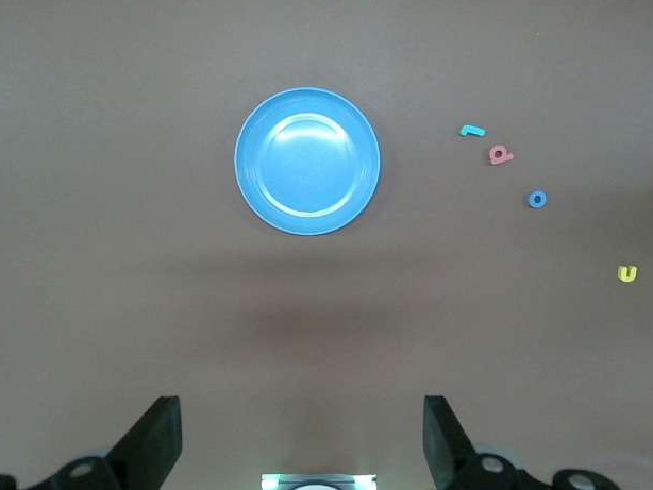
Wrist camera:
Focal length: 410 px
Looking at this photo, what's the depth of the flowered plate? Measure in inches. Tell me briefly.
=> I can't see the flowered plate here.
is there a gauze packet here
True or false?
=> False.
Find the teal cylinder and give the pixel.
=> I can't spot any teal cylinder.
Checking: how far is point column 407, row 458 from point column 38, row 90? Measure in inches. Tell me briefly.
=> Approximately 31.0 inches.
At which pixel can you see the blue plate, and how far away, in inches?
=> column 307, row 161, 22.9 inches
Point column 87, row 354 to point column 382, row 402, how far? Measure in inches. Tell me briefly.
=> About 18.6 inches.
